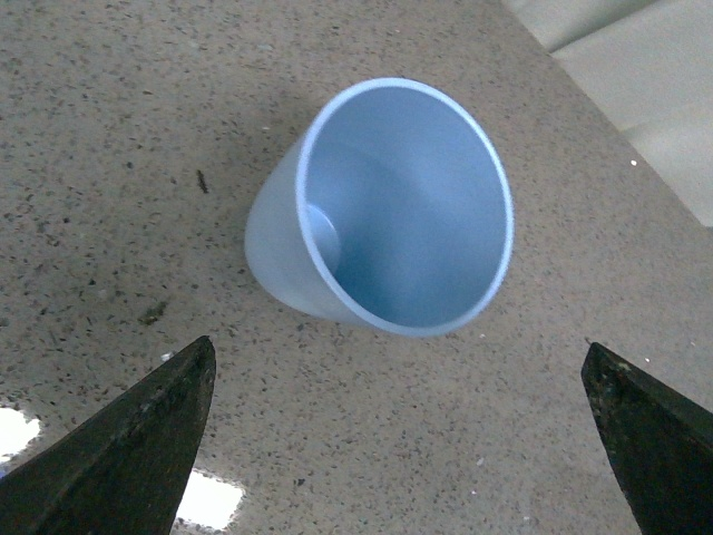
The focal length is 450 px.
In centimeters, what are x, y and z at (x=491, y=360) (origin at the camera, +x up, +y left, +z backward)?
(-5.5, -8.7, -28.4)

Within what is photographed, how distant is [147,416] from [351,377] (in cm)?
16.7

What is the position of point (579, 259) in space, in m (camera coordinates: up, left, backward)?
(0.011, -0.173, -0.341)

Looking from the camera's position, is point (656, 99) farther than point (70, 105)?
Yes

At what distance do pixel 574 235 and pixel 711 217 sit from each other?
8.34 inches

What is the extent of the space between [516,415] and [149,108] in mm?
273

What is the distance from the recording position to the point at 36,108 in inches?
6.91

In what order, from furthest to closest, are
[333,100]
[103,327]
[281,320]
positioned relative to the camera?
[281,320] > [103,327] > [333,100]

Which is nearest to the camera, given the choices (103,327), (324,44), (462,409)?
(103,327)

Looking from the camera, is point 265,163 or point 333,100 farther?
point 265,163

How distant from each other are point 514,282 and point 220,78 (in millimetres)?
219

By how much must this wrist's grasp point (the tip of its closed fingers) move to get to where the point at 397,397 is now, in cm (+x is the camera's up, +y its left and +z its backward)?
(-5.0, -1.3, -14.4)

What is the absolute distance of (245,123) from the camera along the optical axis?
218 millimetres

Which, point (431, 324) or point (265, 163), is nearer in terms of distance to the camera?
point (431, 324)

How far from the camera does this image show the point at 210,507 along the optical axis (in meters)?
0.192

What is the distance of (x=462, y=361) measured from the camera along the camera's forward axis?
0.271 metres

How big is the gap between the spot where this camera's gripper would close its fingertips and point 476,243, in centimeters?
7.4

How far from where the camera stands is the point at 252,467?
0.203 metres

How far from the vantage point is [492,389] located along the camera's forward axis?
28.2 centimetres

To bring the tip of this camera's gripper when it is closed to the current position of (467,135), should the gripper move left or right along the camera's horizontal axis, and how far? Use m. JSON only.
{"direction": "right", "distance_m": 0.028}

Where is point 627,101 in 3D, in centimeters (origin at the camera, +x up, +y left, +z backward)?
(13.9, -22.0, -35.5)

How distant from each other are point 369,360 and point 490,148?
0.132m

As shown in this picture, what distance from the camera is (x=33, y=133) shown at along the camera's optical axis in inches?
6.86

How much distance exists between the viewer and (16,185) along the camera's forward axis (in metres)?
0.170

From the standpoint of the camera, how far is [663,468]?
0.078m

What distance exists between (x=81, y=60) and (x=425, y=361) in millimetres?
222

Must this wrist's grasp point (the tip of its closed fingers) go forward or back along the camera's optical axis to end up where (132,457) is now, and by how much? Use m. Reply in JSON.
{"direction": "back", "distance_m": 0.033}
